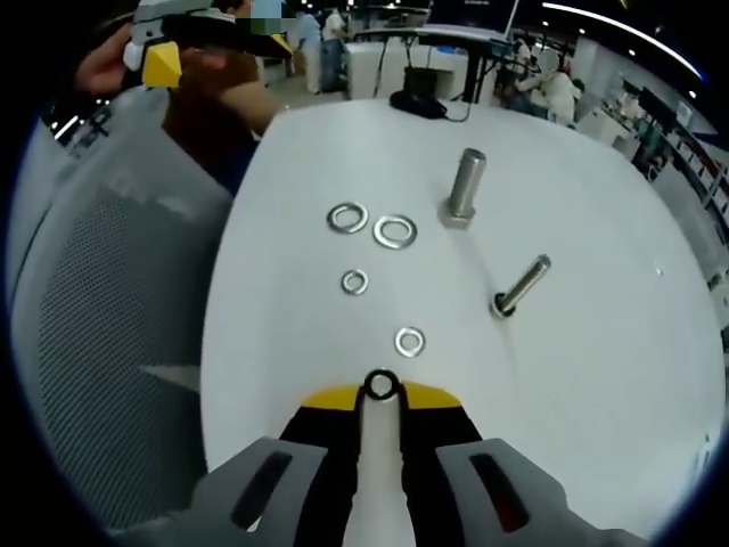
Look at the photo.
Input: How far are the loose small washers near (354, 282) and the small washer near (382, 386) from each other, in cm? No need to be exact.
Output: 8 cm
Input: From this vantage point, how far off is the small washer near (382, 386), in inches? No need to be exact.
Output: 5 in
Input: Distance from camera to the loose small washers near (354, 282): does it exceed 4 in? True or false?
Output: True
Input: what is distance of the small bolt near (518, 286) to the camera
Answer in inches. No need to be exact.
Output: 5 in
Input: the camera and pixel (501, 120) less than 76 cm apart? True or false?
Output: True
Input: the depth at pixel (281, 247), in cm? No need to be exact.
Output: 19 cm
